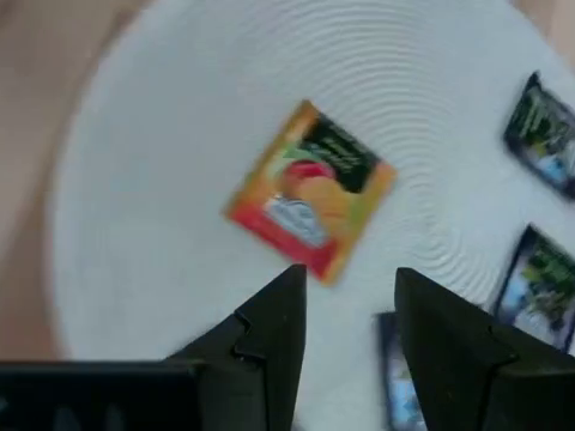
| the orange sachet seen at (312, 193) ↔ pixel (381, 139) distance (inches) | 2.2 |
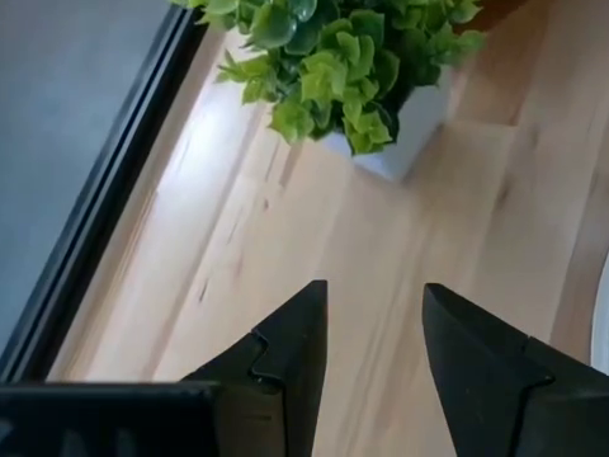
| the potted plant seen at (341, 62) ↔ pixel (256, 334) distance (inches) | 4.0 |
